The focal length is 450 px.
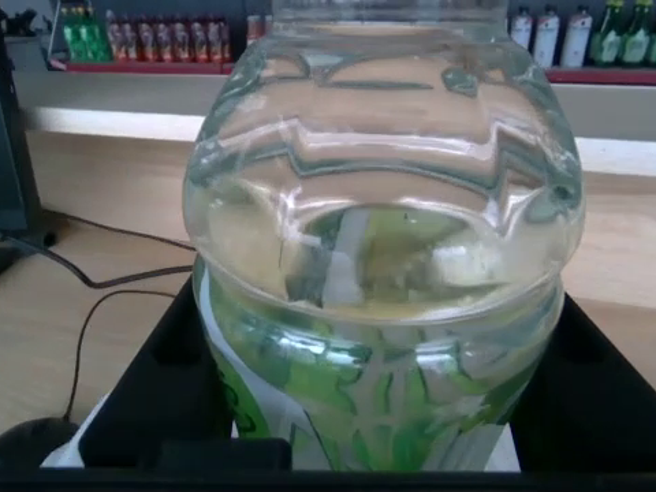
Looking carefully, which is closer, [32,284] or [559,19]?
[32,284]

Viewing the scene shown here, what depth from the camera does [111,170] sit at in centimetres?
46.2

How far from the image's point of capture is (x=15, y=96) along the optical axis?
303 mm

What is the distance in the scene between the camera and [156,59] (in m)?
1.435

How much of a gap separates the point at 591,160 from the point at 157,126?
265mm

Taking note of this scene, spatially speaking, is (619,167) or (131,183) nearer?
(619,167)

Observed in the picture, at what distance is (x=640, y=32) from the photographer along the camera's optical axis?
1.303 metres

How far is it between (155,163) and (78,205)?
0.130 m

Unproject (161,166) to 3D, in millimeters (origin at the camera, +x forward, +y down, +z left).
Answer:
(443, -79, 165)

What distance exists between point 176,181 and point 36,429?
253 millimetres

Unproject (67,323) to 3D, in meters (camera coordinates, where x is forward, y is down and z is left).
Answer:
(0.384, 0.067, 0.225)

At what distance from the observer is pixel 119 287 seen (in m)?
0.423

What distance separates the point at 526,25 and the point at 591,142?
4.550 ft

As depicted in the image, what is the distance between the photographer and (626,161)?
0.230 metres

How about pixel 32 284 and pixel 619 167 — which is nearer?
pixel 619 167

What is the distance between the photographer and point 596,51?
1367mm

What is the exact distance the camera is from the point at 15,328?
382 mm

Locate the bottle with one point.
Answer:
[381, 260]
